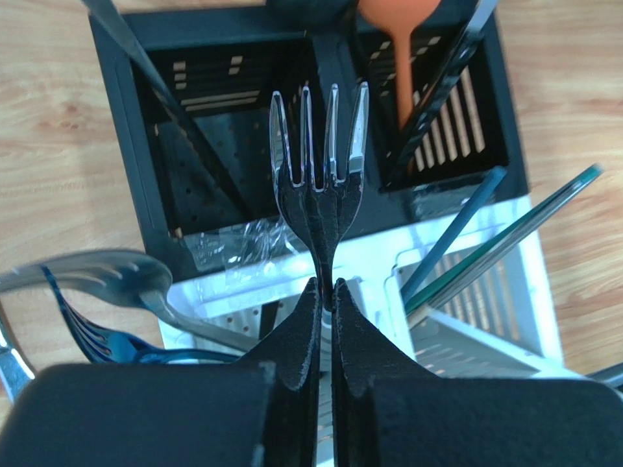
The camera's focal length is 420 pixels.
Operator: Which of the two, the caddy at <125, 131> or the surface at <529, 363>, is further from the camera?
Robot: The surface at <529, 363>
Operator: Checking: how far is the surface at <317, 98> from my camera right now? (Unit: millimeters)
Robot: 189 millimeters
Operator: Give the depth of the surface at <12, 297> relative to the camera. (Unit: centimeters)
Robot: 26.6 centimeters
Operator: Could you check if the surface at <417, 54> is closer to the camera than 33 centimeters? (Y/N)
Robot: Y
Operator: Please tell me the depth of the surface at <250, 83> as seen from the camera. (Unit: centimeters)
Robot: 21.8 centimeters
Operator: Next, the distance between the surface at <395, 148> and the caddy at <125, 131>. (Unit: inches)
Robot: 4.5 inches
